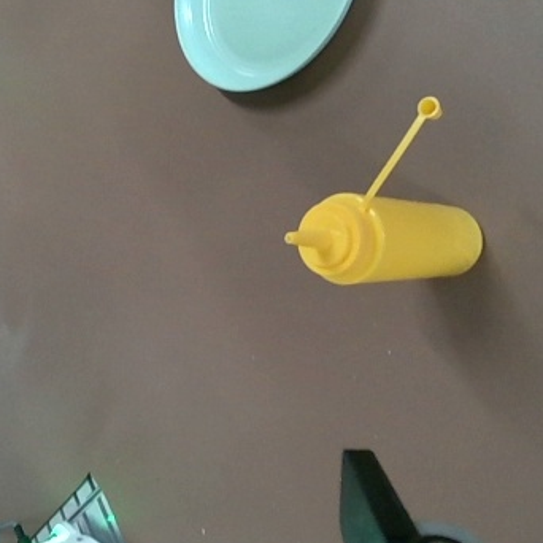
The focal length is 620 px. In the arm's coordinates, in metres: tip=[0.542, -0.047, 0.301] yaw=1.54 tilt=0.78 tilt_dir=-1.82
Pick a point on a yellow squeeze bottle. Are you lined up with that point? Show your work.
Yellow squeeze bottle: at (367, 237)
Going straight down, the gripper lands at: (520, 341)
Error right in the picture ≈ -0.029 m
Error up in the picture ≈ 0.064 m
Picture right, in the arm's axes = (cos(yaw), sin(yaw)) = (cos(1.54), sin(1.54)) = (0.031, 1.000)
Picture up, in the arm's axes = (-sin(yaw), cos(yaw)) = (-1.000, 0.031)
Move = error right · picture right + error up · picture up = -0.029 · (0.031, 1.000) + 0.064 · (-1.000, 0.031) = (-0.065, -0.027) m
Target = tip + move = (0.542, -0.047) + (-0.065, -0.027) = (0.477, -0.074) m
Length of the move = √((-0.065)² + (-0.027)²) = 0.070 m
Lined up (within 0.02 m)? 0.070 ≥ 0.02, so no
